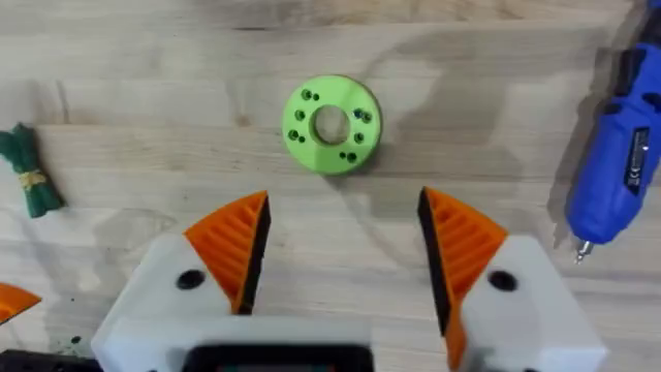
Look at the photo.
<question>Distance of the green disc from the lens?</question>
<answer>The green disc is at a depth of 0.332 m.</answer>
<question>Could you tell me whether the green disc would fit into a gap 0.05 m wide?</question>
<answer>No</answer>
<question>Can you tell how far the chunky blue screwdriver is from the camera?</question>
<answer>Relative to the camera, the chunky blue screwdriver sits at a depth of 0.291 m.</answer>
